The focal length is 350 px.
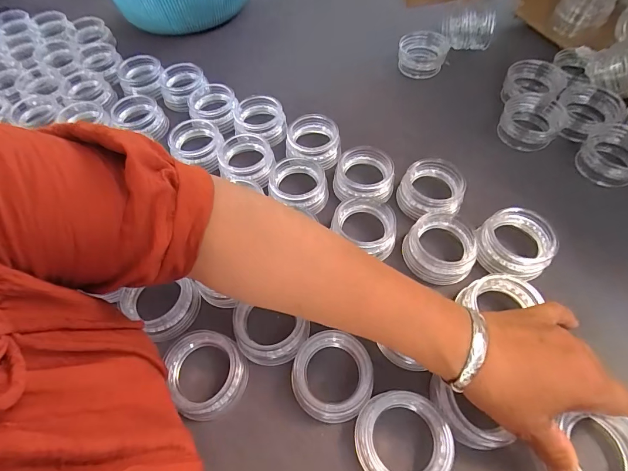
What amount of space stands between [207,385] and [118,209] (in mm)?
182

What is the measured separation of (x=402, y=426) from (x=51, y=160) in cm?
29.9

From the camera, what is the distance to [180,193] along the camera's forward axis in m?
0.213

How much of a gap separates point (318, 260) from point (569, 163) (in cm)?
40.5

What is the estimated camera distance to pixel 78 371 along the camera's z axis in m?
0.193

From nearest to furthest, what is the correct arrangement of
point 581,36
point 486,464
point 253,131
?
point 486,464 < point 253,131 < point 581,36

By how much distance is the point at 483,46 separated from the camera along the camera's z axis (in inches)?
21.27

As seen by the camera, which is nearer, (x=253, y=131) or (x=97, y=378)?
(x=97, y=378)

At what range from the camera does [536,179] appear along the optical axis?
1.526ft

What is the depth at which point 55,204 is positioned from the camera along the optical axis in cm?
17.8

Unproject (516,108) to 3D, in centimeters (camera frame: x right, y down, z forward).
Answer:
(25.5, -16.1, 44.7)

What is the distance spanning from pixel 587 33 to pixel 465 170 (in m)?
0.301

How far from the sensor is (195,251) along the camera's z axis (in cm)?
23.4

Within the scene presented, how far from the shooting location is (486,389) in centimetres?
21.9

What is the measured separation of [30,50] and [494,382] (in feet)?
2.513

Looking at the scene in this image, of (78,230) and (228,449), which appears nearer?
(78,230)

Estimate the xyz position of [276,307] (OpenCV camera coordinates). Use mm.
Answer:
(-26, 49, 244)

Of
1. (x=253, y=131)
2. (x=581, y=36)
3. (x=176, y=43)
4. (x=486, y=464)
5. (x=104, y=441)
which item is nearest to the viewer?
(x=104, y=441)

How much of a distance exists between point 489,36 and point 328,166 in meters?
0.343

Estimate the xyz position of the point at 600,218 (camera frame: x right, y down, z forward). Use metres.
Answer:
(0.363, -0.022, 0.456)

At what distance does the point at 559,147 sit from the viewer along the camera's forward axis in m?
0.455

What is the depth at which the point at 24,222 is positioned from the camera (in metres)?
0.169
